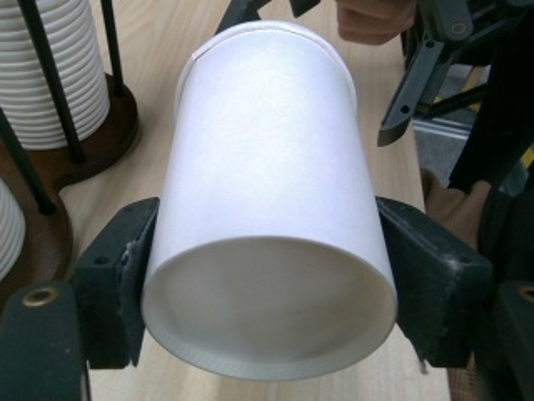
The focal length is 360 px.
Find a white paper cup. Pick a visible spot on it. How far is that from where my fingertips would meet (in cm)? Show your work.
Where the fingertips would meet: at (263, 221), depth: about 11.2 cm
White paper cup: at (271, 298), depth: about 7.5 cm
Forward = object depth - fingertip depth = 7.5 - 11.2 = -3.7 cm
Right of the fingertips: about -0.2 cm
Down from the fingertips: about 1.4 cm
Total distance = sqrt(forward^2 + right^2 + down^2) = sqrt((-3.7)^2 + (-0.2)^2 + 1.4^2) = 4.0 cm
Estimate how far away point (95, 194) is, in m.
0.22
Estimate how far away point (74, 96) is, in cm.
20.0
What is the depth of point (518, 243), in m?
0.27
